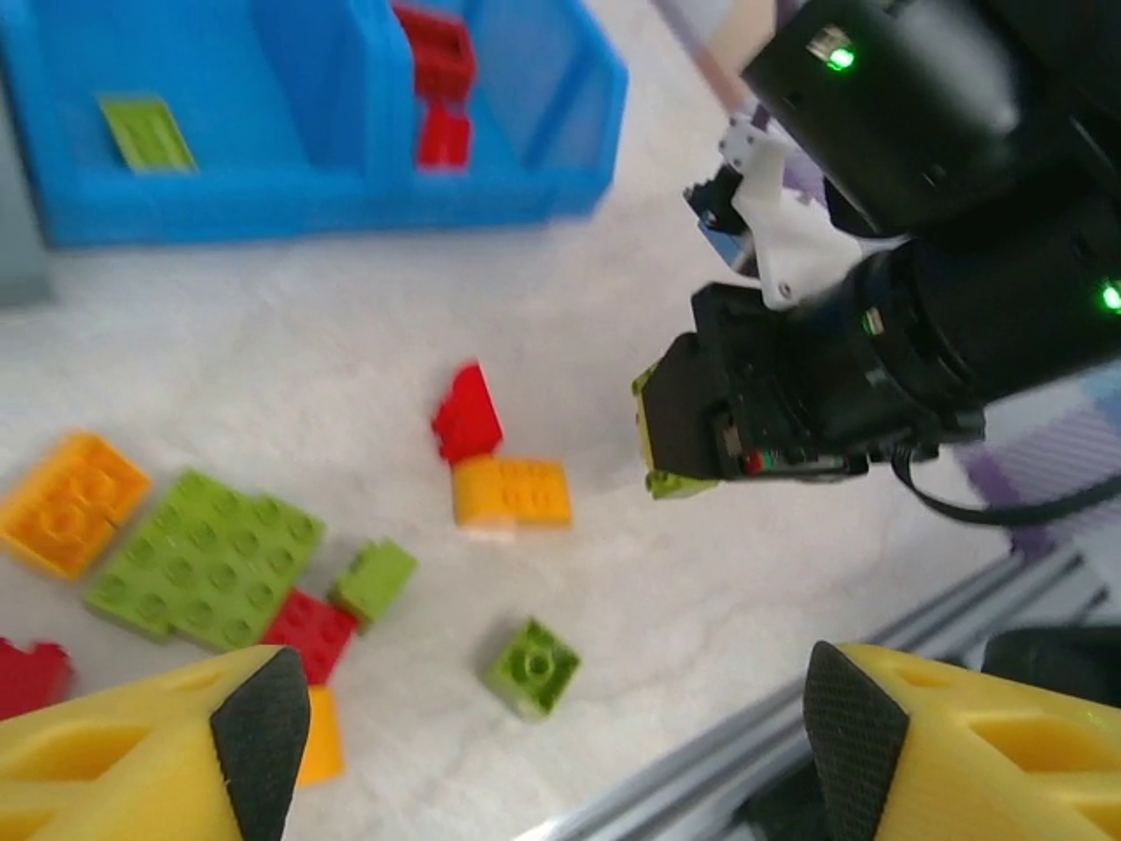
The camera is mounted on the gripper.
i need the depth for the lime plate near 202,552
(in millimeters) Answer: 273 mm
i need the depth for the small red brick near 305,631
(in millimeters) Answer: 276 mm
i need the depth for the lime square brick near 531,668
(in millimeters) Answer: 311 mm
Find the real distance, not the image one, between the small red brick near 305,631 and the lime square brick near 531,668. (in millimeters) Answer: 100 mm
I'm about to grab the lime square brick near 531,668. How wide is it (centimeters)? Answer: 3.4 cm
